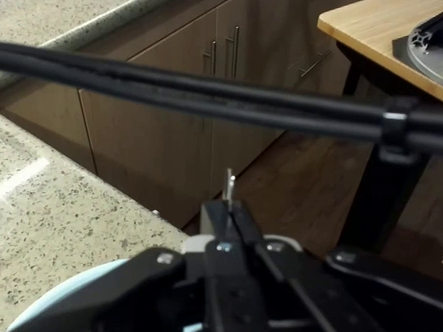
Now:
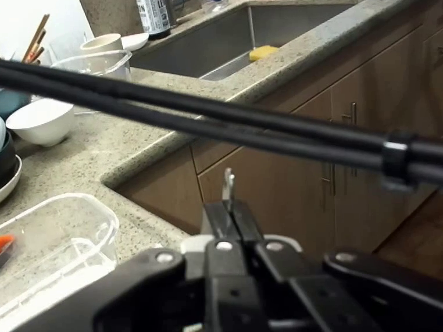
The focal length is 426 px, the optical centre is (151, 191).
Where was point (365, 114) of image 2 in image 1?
[246, 38]
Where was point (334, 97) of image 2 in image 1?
[219, 19]
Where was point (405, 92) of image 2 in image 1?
[284, 21]
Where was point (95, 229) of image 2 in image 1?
out of view
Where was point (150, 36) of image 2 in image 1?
out of view
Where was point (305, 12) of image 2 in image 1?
out of view
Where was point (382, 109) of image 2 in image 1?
[263, 35]
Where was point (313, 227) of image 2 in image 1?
[191, 146]
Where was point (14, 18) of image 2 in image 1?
out of view
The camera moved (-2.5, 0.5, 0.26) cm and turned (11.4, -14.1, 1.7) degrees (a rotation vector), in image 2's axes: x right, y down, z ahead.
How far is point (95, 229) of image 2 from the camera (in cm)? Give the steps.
In image 1: out of view, so can't triangulate
Estimated depth ≈ 51.0 cm
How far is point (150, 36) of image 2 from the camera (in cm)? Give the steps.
In image 1: out of view, so can't triangulate
Estimated depth ≈ 119.2 cm
